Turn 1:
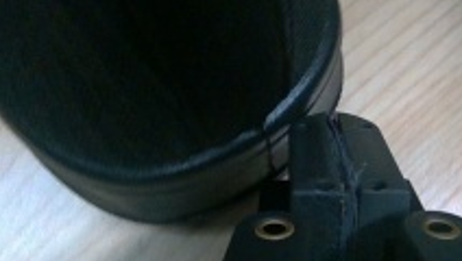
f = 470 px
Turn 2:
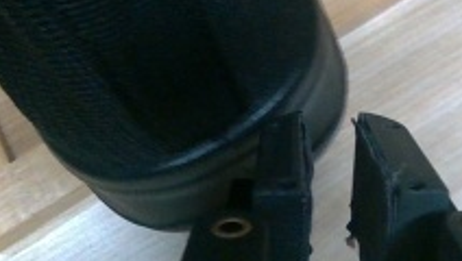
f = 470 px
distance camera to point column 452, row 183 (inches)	5.5
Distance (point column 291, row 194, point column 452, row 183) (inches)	3.4
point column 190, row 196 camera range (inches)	4.4
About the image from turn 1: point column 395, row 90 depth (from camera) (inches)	5.2
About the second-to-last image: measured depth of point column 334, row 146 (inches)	3.6
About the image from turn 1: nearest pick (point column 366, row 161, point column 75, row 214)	point column 366, row 161
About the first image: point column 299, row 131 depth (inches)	3.8
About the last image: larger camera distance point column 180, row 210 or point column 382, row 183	point column 180, row 210
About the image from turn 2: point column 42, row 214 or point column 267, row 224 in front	point column 267, row 224
